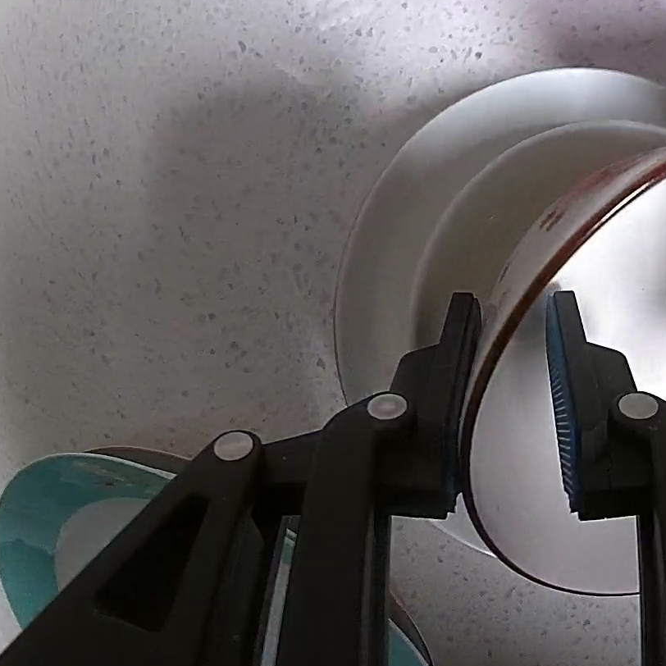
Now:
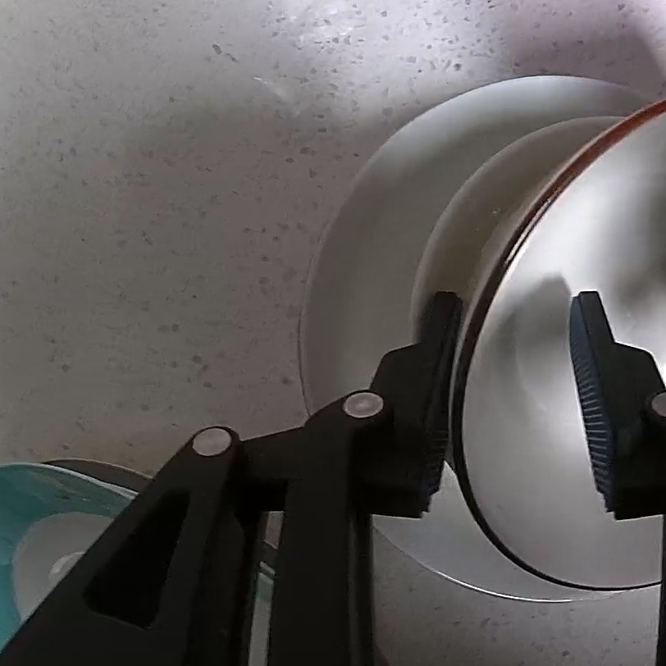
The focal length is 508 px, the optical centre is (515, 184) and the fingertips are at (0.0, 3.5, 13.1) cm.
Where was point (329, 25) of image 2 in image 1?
[351, 18]
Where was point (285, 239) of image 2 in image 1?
[317, 228]
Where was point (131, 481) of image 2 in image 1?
[171, 464]
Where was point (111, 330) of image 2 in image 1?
[150, 322]
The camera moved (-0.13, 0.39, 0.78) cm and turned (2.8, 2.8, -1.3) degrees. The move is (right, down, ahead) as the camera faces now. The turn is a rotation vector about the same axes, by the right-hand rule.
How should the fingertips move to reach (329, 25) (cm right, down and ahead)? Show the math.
Match in image 1: (351, 18)
Lens distortion: noticeable, but triangulation still works here
Corrected for the turn = (351, 18) rotated by (-2.8, -2.8, 1.3) degrees = (329, 39)
Disparity in y = 39 - 25 = 14 px
Pixels from centre = 39 - 184 = -145 px
Depth = (focal length × move down - pixels from centre × move ahead) / disparity = (508 × 0.39 - (-145) × 0.78) / 14 = (198.12 - (-113.1)) / 14 = 311.22 / 14 = 22.2 cm
Right of the camera ≈ -8.9 cm
Down from the camera ≈ -7.6 cm
From the fingertips = (right, down, depth) - fingertips = (-8.9, -7.6, 22.2) - (0.0, 3.5, 13.1) = (-8.9, -11.1, 9.1) cm
Between the fingers? no
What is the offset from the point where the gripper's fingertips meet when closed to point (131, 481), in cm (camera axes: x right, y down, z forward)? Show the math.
Match in image 1: (171, 464)
Lens distortion: too large to triangulate
Depth by eye ≈ 13.8 cm
Right of the camera ≈ -16.1 cm
Down from the camera ≈ 12.4 cm
From the fingertips = (right, down, depth) - fingertips = (-16.1, 12.4, 13.8) - (0.0, 3.5, 13.1) = (-16.1, 8.9, 0.7) cm
Between the fingers? no
